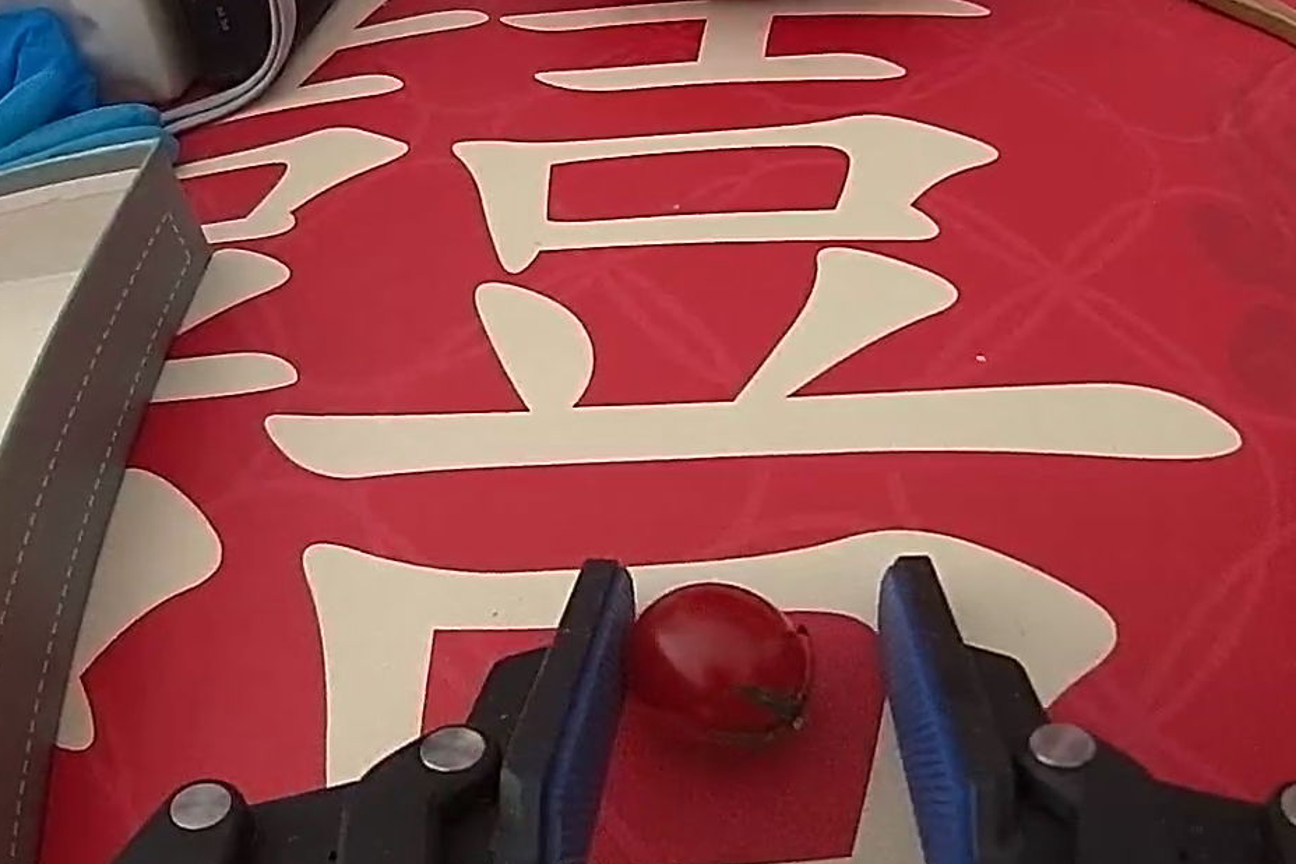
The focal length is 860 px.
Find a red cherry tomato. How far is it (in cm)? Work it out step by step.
Position in the image: (715, 656)
Opposite edges: (634, 625), (808, 694)
Size in the image = sqrt((808 - 634)^2 + (694 - 625)^2) = 187 px
Actual size: about 2.5 cm
Distance = focal length * actual size / size in the image = 860 * 2.5 / 187 = 11.5 cm
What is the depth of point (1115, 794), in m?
0.067
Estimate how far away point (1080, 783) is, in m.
0.069
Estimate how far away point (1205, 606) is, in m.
0.126
